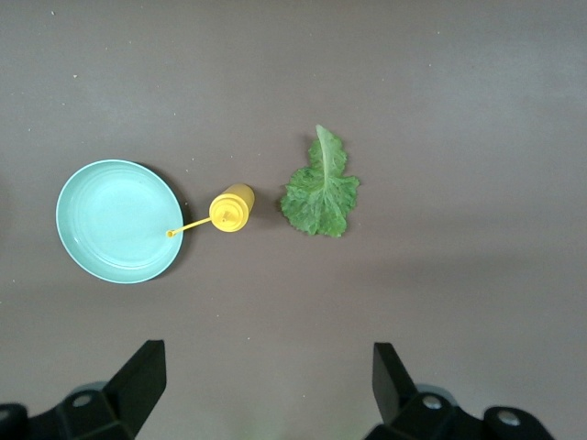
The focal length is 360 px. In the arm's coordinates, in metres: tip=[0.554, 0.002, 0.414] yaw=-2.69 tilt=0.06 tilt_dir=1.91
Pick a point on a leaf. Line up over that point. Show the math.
Leaf: at (318, 199)
Spot straight below the gripper: (288, 213)
Gap right in the picture ≈ 0.048 m
Gap up in the picture ≈ 0.023 m
Picture right, in the arm's axes = (cos(yaw), sin(yaw)) = (cos(-2.69), sin(-2.69)) = (-0.900, -0.436)
Picture up, in the arm's axes = (-sin(yaw), cos(yaw)) = (0.436, -0.900)
Move = gap right × picture right + gap up × picture up = 0.048 × (-0.900, -0.436) + 0.023 × (0.436, -0.900) = (-0.033, -0.042) m
Target = tip + move = (0.554, 0.002) + (-0.033, -0.042) = (0.521, -0.040) m
Length of the move = √((-0.033)² + (-0.042)²) = 0.053 m
Lined up before moving (within 0.02 m)? 0.053 ≥ 0.02, so no
